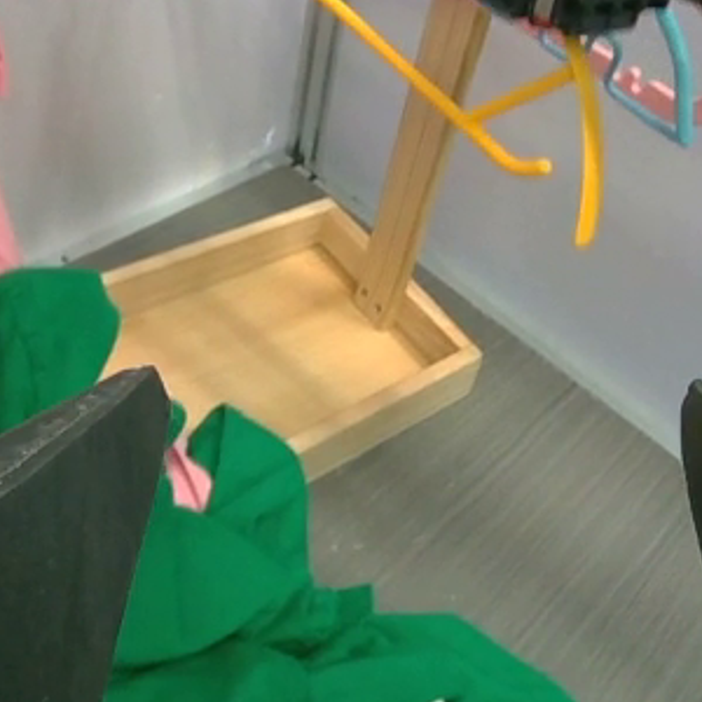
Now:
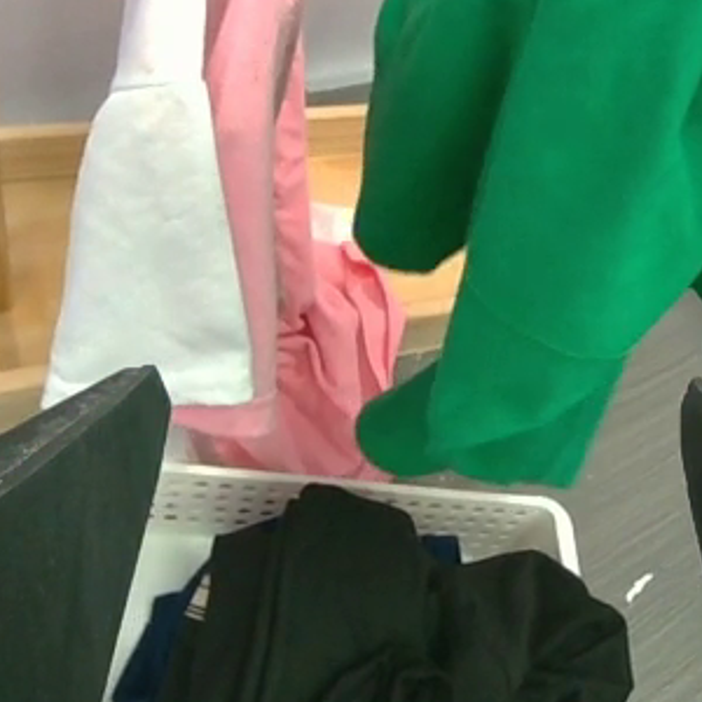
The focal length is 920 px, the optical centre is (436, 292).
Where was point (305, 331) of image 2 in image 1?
hidden
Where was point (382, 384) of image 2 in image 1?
hidden
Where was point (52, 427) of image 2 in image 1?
on the gripper
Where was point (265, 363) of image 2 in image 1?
out of view
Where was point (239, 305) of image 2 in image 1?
out of view
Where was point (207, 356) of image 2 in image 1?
out of view
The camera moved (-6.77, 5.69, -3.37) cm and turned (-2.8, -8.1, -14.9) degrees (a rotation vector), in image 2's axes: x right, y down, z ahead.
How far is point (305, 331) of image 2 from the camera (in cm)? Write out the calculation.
In image 1: hidden, so can't triangulate
Estimated depth: about 64.1 cm
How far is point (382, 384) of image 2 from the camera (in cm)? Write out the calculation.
In image 1: hidden, so can't triangulate
Estimated depth: about 67.3 cm
